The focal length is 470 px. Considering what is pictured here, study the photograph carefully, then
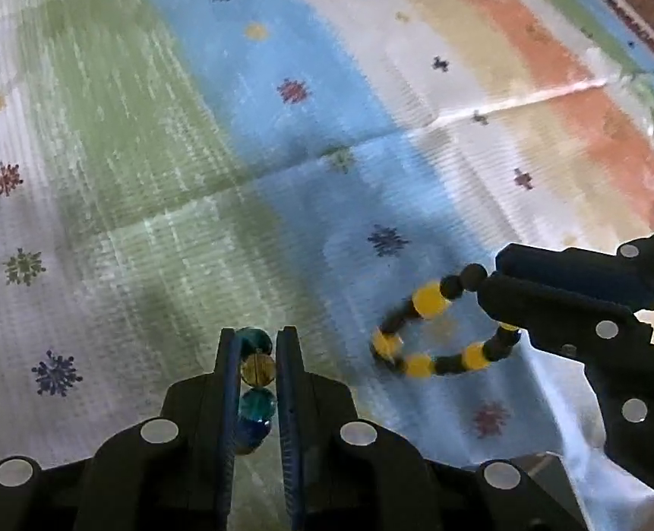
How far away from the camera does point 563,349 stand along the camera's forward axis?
0.407ft

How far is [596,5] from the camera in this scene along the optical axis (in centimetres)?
57.9

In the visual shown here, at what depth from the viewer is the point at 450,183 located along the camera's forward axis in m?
0.300

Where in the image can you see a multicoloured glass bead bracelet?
(254, 387)

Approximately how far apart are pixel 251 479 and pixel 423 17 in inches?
15.47

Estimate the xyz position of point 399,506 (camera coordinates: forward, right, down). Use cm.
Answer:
(6.6, 1.2, 3.7)

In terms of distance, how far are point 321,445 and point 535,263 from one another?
0.103m

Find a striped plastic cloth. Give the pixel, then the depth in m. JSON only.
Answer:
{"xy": [173, 110], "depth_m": 0.262}

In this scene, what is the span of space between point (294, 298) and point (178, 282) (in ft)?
0.194

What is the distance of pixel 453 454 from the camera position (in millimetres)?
228

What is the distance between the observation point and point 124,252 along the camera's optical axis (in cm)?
22.0

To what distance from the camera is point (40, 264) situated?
0.202 m

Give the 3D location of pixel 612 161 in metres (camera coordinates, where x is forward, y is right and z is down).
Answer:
(0.383, 0.280, -0.092)

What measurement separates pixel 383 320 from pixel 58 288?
0.168 meters

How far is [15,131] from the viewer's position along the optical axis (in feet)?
0.733

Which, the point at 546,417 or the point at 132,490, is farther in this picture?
the point at 546,417

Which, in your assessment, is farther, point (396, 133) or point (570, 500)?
point (396, 133)

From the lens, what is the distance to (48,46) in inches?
10.00

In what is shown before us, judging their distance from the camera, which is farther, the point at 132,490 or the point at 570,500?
the point at 570,500
